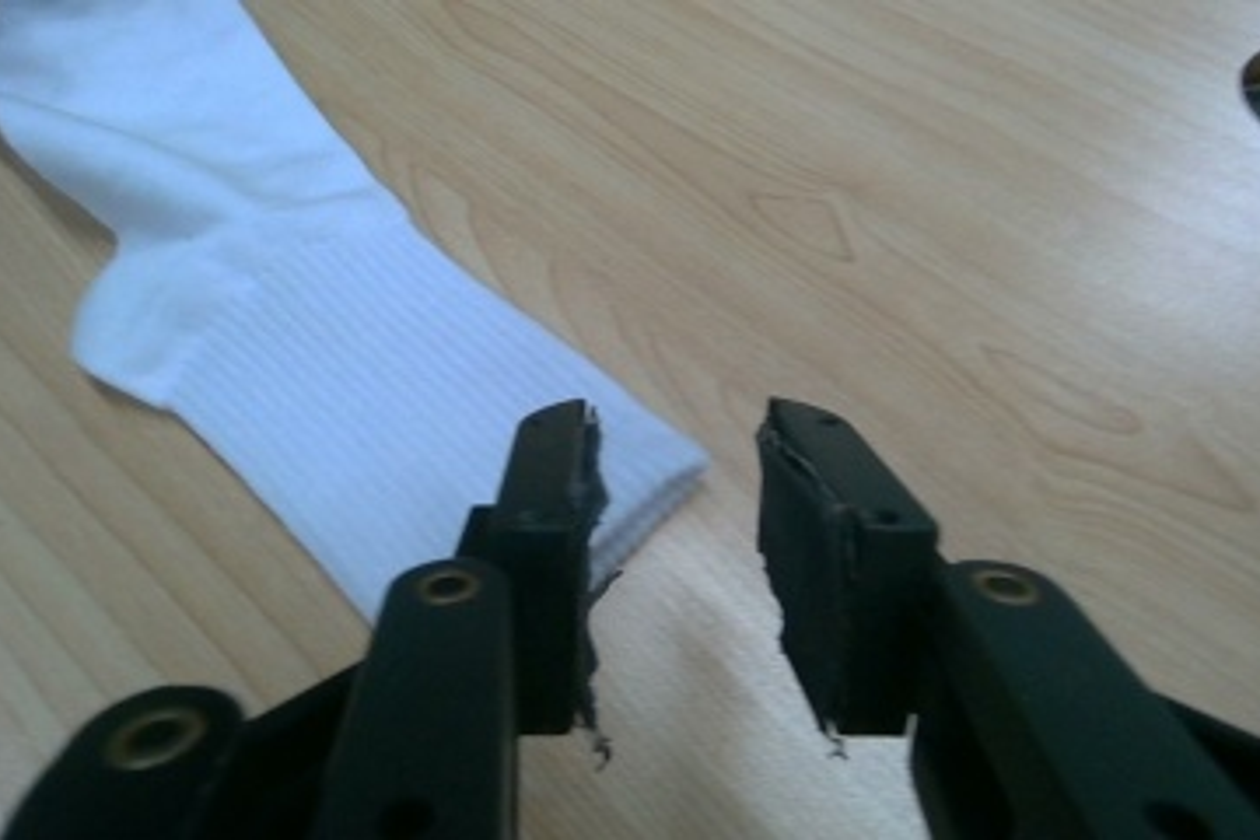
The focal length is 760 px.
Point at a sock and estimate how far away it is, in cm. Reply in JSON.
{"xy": [281, 316], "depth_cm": 18.5}
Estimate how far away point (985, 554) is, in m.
0.15
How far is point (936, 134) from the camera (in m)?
0.21
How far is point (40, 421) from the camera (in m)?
0.17
